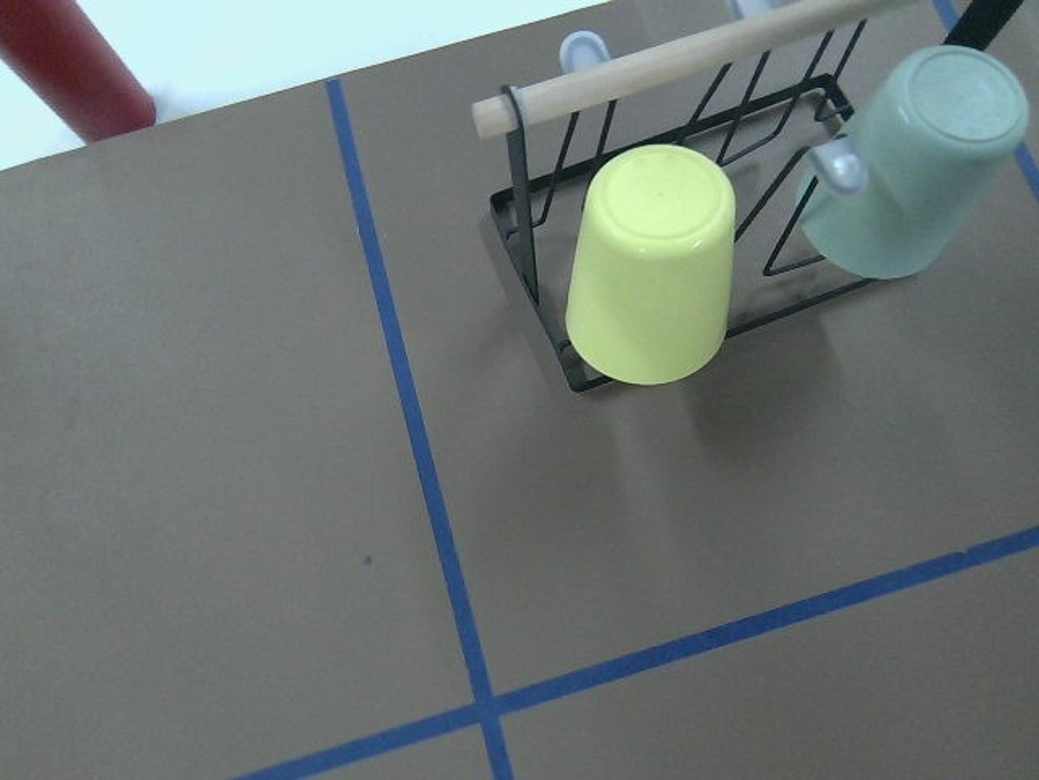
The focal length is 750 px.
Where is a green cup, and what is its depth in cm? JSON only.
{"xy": [651, 283], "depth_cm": 29.5}
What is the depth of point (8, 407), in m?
0.450
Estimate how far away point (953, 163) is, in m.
0.300
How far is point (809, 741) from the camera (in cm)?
39.0
